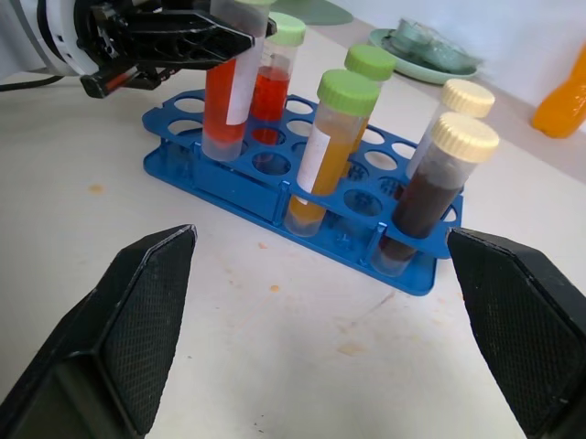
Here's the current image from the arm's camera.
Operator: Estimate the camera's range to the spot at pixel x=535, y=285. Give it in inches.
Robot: 2.7
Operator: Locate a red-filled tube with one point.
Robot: x=224, y=91
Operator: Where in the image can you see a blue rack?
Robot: x=238, y=187
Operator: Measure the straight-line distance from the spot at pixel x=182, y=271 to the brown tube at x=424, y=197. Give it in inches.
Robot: 6.7
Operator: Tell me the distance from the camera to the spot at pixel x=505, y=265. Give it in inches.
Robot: 2.9
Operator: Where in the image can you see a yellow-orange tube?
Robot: x=329, y=154
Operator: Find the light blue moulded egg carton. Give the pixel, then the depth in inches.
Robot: Not visible.
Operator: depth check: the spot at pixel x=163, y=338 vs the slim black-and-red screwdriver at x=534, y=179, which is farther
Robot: Slim black-and-red screwdriver not found.
